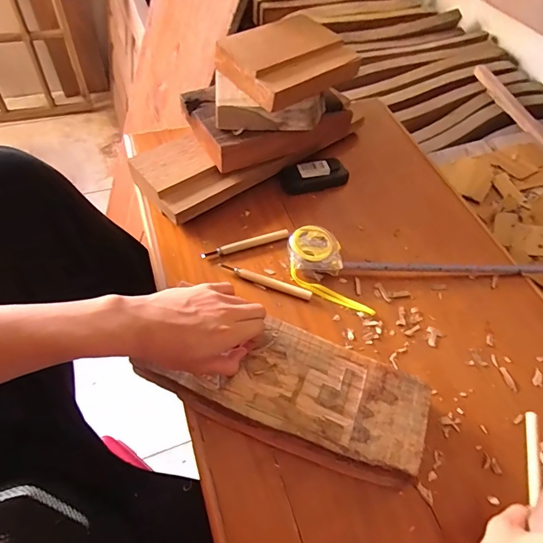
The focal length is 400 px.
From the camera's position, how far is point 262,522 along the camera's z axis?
386 mm

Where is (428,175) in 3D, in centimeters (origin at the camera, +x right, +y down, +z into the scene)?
(27.3, -16.7, 69.5)

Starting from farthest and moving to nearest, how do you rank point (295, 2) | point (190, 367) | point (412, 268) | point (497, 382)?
point (295, 2) → point (412, 268) → point (497, 382) → point (190, 367)

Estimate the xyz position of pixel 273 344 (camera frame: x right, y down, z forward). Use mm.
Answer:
(2, 81, 445)

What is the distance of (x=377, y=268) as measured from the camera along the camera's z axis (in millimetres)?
545

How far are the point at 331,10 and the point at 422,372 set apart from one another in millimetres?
1240

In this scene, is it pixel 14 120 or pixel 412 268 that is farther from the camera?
pixel 14 120

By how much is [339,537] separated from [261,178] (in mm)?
474

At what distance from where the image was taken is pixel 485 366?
19.44 inches

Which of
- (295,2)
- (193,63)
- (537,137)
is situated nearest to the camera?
(193,63)

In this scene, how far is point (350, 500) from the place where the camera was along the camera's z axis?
1.304ft

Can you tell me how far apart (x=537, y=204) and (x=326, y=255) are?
55.4 centimetres

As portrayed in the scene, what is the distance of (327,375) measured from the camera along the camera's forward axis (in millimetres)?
431

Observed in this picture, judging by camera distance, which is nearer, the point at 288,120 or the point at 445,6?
the point at 288,120

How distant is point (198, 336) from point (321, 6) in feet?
4.297

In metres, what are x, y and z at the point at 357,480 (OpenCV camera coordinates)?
(0.087, 0.212, 0.408)

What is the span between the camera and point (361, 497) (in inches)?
15.76

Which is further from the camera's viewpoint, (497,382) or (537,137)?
(537,137)

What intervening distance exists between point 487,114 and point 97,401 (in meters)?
1.322

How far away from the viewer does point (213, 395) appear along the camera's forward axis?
0.410 m

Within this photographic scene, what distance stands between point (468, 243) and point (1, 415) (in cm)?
65.3

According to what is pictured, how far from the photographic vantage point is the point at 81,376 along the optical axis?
45.11 inches

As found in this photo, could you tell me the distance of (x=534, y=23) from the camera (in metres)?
1.025
